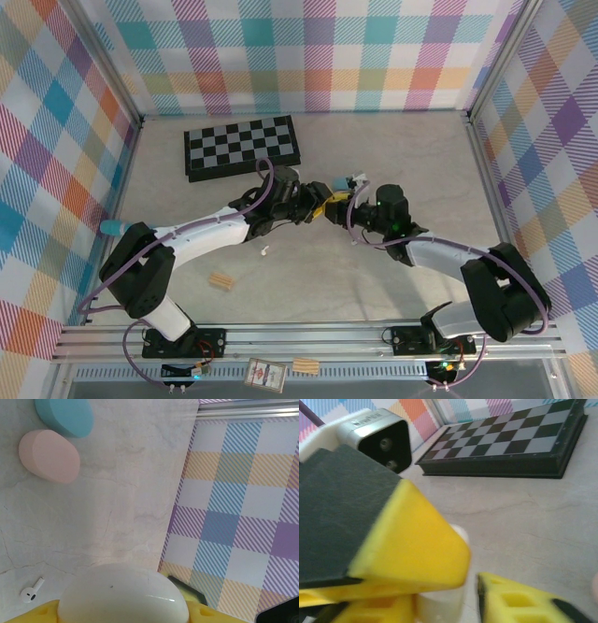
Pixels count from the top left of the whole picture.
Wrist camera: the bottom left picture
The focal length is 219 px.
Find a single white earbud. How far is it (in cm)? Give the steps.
Position in the image: (31, 591)
Endpoints: (22, 599), (42, 585)
Size in the image = √((42 - 22)² + (599 - 585)²) = 24 px
Actual size ≈ 2.5 cm
Depth = focal length · actual size / size in the image = 219 · 2.5 / 24 = 22.8 cm
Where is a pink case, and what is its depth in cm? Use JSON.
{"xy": [49, 455], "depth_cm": 19.3}
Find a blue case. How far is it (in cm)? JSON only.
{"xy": [64, 415], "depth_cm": 19.8}
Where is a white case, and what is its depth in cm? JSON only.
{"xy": [124, 593], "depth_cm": 7.3}
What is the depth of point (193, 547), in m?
0.636
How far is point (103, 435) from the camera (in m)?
0.287
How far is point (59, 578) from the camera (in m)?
0.272
